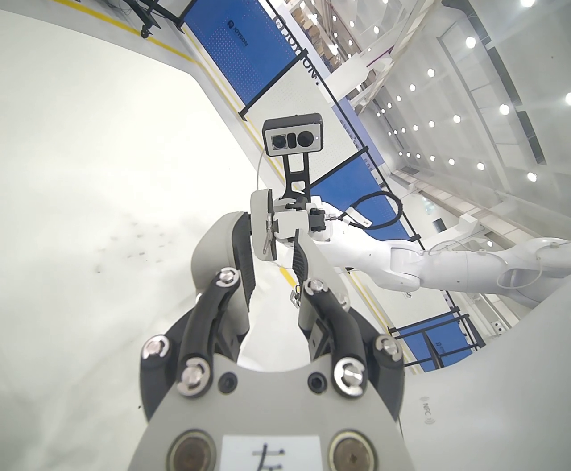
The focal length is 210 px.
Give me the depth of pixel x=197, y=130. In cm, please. about 51 cm
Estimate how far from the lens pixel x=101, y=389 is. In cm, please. about 17 cm
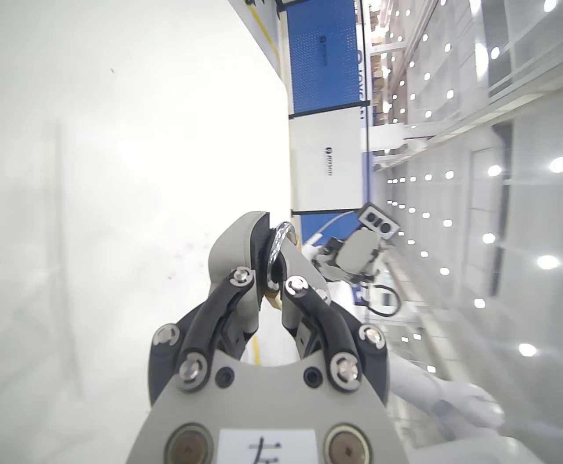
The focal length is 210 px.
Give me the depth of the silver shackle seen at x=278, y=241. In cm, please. about 11 cm
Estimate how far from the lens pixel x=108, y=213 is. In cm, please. about 16 cm
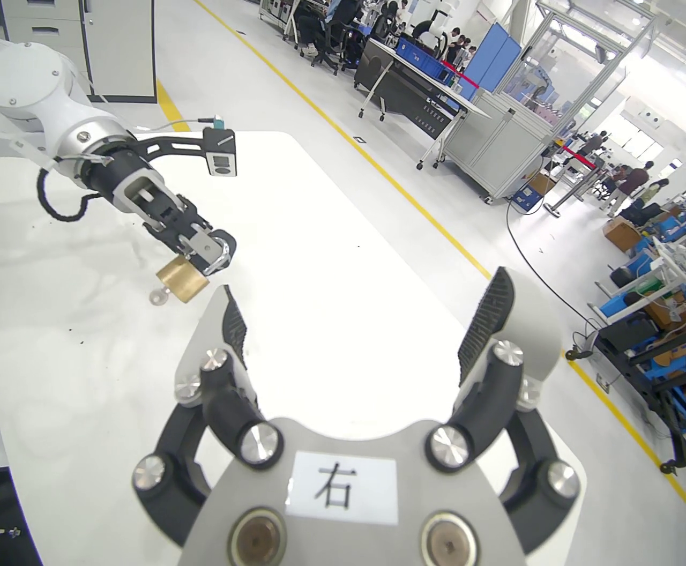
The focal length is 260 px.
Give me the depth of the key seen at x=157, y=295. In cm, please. about 32 cm
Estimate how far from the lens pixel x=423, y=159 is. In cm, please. about 278 cm
